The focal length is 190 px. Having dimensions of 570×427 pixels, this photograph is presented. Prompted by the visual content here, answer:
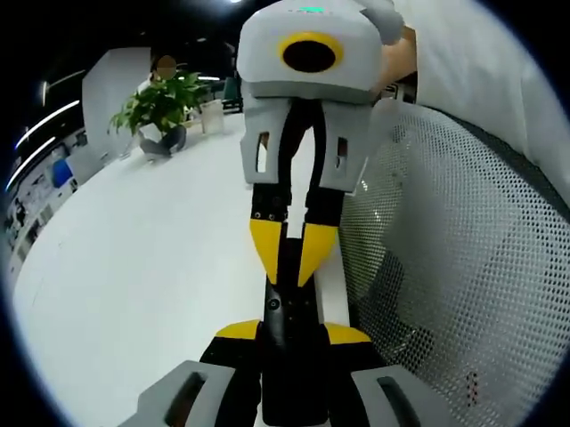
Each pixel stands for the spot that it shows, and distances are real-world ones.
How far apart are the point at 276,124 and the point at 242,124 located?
829 millimetres

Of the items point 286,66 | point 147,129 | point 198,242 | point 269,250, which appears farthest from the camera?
point 147,129

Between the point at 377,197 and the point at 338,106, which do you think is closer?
the point at 338,106

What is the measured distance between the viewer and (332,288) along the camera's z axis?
15.8 centimetres

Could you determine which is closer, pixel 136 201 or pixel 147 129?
pixel 136 201

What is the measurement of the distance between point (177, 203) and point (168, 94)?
0.464 metres

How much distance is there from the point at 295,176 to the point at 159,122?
542 millimetres

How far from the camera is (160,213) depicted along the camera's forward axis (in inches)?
9.38

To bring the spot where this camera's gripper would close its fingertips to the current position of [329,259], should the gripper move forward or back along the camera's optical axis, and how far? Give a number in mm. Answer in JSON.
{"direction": "forward", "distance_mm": 60}

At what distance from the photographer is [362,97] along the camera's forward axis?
0.300 feet

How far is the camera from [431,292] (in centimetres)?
11.7

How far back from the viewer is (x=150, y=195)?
285 mm

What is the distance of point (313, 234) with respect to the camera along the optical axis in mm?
132

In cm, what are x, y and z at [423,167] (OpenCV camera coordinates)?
(12.8, -6.0, 14.9)

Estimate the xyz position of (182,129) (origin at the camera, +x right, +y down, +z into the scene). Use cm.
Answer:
(-37.5, -32.7, 47.9)

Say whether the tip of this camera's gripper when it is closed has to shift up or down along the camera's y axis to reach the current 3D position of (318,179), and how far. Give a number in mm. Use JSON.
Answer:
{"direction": "up", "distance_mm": 84}

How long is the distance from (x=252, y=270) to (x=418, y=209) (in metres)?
0.168

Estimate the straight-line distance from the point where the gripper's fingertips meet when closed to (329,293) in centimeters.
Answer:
4.4

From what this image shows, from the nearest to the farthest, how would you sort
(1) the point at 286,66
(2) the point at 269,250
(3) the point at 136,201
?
1. (1) the point at 286,66
2. (2) the point at 269,250
3. (3) the point at 136,201

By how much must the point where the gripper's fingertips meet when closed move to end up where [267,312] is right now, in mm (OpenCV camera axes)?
(-17, 10, 0)

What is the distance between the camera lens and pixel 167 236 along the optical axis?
0.662 feet

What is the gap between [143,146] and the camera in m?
0.377

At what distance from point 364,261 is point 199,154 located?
49.4cm

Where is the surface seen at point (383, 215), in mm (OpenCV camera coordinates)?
(94, -13, 185)

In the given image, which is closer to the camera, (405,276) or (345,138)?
(345,138)

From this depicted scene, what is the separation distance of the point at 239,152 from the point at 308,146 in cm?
18.3

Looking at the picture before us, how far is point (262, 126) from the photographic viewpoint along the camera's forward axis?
114mm
